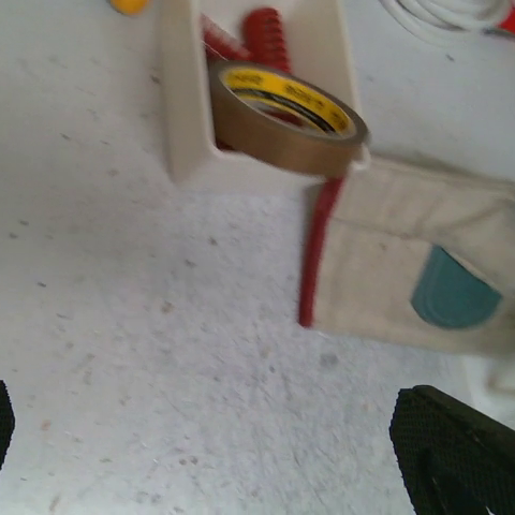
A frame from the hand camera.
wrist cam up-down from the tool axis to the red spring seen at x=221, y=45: 3 inches up.
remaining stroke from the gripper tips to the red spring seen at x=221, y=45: 9 inches.
